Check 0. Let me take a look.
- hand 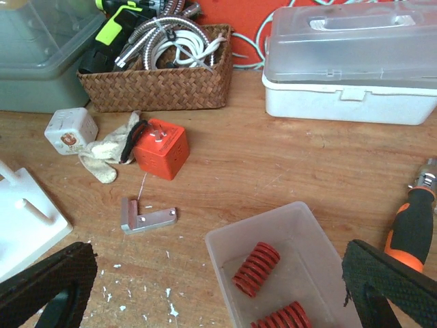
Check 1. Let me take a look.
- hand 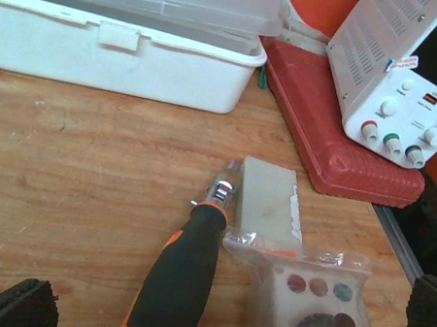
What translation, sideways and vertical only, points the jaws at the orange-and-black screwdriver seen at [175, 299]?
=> 1.1 inches left; 2.9 inches down
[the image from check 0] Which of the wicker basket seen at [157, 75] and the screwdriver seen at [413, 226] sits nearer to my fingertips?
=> the screwdriver
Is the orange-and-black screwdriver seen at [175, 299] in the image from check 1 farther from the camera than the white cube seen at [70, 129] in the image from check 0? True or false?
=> false
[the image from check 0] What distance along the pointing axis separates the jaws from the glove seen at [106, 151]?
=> roughly 11.0 inches
